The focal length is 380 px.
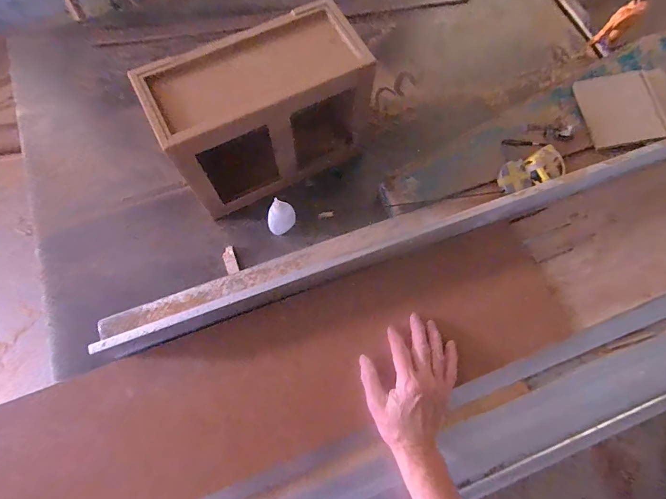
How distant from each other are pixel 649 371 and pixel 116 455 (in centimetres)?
74.2

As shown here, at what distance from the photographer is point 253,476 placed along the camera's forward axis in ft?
1.62

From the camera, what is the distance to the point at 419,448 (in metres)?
0.44

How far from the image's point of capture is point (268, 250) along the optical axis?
0.63 meters

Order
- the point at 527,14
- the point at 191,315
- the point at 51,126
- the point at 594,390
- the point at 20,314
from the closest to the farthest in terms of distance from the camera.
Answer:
the point at 191,315 → the point at 594,390 → the point at 51,126 → the point at 527,14 → the point at 20,314

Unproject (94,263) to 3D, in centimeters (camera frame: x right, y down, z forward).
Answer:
(-37.0, 2.2, 58.9)

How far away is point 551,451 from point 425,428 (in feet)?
0.67

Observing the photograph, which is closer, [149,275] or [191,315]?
[191,315]

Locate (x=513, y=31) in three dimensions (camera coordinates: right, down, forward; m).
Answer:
(0.379, -0.458, 0.788)

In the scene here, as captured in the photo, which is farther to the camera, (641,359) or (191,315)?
(641,359)

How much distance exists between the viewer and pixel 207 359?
515mm

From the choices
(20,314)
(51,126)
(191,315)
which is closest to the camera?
(191,315)

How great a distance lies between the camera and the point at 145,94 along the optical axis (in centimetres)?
44.4

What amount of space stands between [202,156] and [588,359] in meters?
0.61

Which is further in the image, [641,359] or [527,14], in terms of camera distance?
[527,14]

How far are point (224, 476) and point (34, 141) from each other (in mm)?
612

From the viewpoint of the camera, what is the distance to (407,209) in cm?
55.7

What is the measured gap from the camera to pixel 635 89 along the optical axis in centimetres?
57.5

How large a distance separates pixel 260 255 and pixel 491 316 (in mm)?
370

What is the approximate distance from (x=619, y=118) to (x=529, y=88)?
15.8 centimetres

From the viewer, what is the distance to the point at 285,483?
0.49 metres

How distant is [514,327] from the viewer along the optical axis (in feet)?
1.77

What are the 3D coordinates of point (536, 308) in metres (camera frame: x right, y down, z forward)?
(0.298, 0.086, 0.551)
